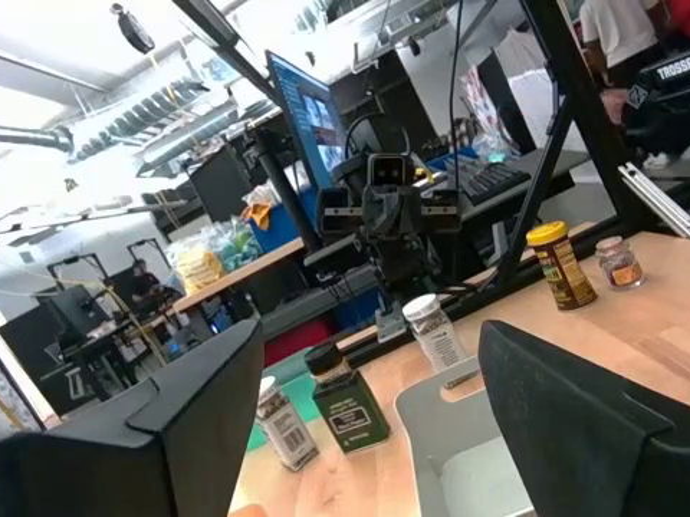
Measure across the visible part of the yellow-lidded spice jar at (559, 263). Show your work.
Actual size ~ 11.1 cm
Edges: (543, 224), (578, 306)
Size in the image = sqrt((578 - 543)**2 + (306 - 224)**2) = 89 px
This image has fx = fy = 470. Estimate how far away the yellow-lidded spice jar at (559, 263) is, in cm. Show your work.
Distance from the camera = focal length * actual size / size in the image = 470 * 11.1 / 89 = 58.6 cm
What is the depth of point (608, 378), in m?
0.073
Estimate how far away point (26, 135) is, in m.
4.051
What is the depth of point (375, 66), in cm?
509.7
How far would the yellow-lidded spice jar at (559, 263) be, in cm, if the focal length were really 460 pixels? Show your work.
Distance from the camera = focal length * actual size / size in the image = 460 * 11.1 / 89 = 57.4 cm
